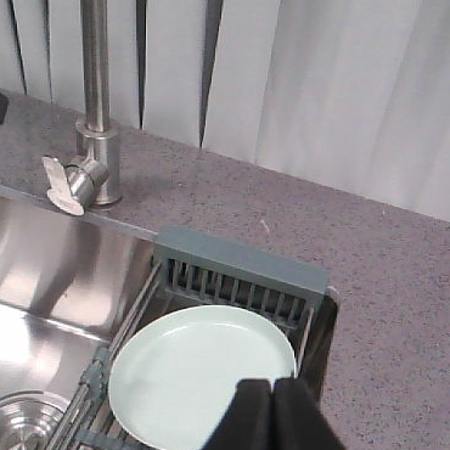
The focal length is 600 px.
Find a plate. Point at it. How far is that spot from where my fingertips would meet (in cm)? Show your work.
Where the fingertips would meet: pixel (274, 426), depth ~ 12.0 cm
Plate: pixel (175, 375), depth ~ 61.0 cm
Ahead = object depth - fingertip depth = 61.0 - 12.0 = 49.0 cm
Right of the fingertips ~ -9.9 cm
Down from the fingertips ~ 7.0 cm
Distance = sqrt(ahead**2 + right**2 + down**2) = sqrt(49.0**2 + (-9.9)**2 + 7.0**2) = 50.5 cm
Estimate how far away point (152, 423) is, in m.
0.567
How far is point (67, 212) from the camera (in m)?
0.660
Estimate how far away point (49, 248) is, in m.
0.707
